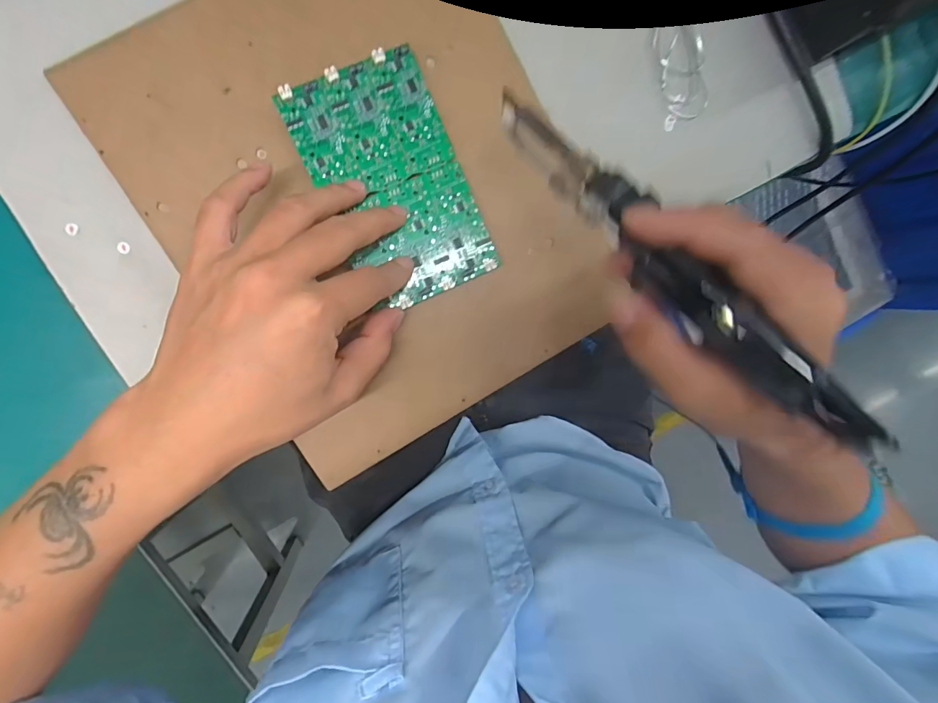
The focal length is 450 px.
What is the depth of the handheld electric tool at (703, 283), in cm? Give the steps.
Edges: (504, 93), (862, 451)
True size parallel to the image plane ≈ 21.7 cm
Apparent size = √((862 - 504)² + (451 - 93)²) = 506 px
Depth = focal length × true size / apparent size = 450 × 21.7 / 506 = 19.3 cm
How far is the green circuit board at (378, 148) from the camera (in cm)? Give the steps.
Edges: (331, 66), (429, 298)
True size parallel to the image plane ≈ 14.9 cm
Apparent size = √((429 - 331)² + (298 - 66)²) = 252 px
Depth = focal length × true size / apparent size = 450 × 14.9 / 252 = 26.6 cm
